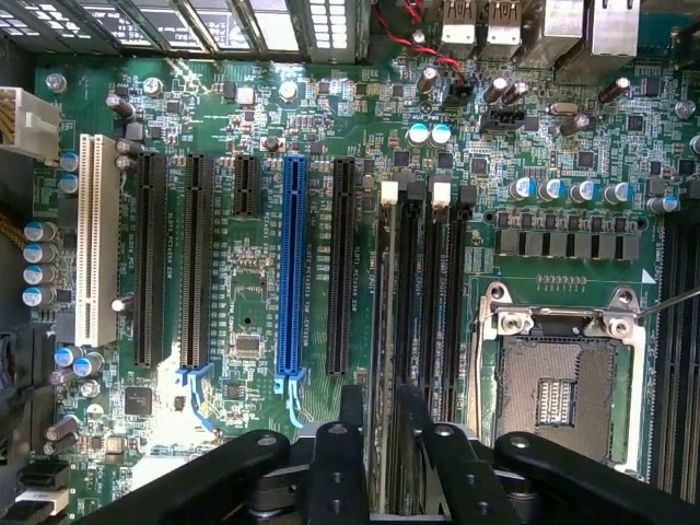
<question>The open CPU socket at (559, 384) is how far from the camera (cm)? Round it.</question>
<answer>about 19 cm</answer>
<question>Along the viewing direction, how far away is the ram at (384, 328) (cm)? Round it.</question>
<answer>about 19 cm</answer>
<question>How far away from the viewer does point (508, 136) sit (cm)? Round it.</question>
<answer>about 19 cm</answer>
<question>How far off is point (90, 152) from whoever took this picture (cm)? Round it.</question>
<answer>about 17 cm</answer>
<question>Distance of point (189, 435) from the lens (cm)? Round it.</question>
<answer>about 19 cm</answer>
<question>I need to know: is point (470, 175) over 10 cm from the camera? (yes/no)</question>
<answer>yes</answer>
